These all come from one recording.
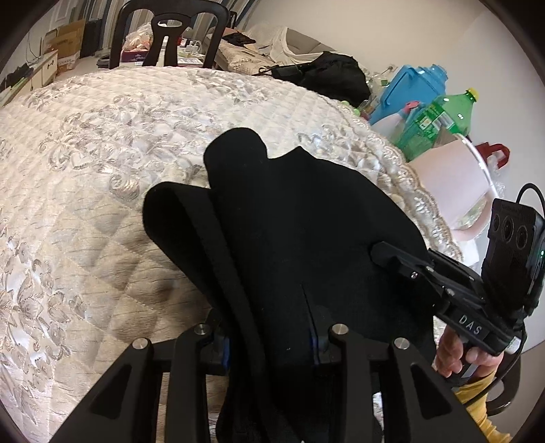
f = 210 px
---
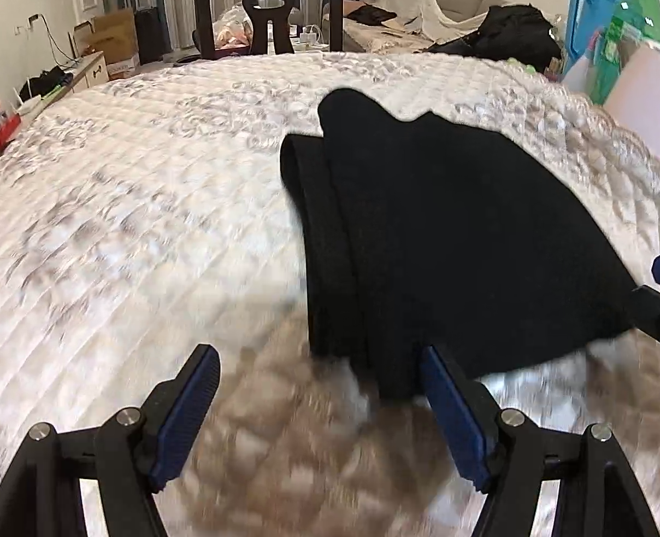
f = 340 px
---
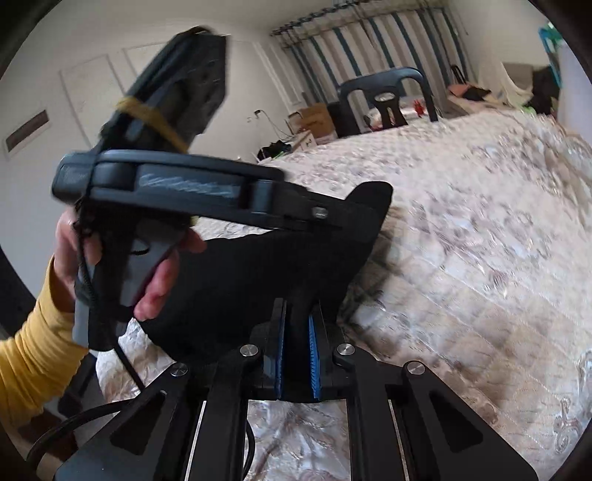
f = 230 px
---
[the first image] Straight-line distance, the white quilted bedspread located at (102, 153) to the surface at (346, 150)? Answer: 14.4 in.
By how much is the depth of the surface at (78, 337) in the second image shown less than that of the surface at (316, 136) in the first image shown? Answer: 6.7 in.
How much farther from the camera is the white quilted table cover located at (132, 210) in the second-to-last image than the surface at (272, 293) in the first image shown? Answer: 5.1 in.
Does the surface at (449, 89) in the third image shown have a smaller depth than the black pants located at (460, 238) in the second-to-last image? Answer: No.
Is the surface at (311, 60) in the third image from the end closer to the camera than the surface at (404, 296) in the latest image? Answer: No.
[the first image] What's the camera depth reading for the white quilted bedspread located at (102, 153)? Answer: 5.7 in.
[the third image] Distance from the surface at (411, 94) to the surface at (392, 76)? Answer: 130.9 in.
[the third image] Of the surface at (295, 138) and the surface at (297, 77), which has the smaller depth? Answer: The surface at (295, 138).
